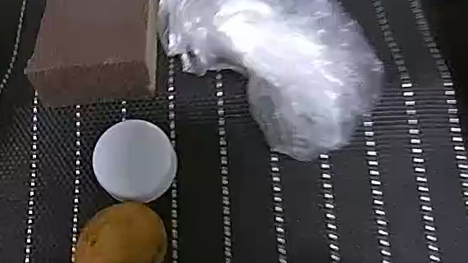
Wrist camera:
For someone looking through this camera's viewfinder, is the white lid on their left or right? Left
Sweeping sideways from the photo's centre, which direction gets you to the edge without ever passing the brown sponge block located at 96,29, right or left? Right
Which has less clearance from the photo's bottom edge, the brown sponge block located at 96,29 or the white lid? The white lid
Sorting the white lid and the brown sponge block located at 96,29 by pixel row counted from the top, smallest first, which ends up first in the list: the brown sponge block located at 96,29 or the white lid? The brown sponge block
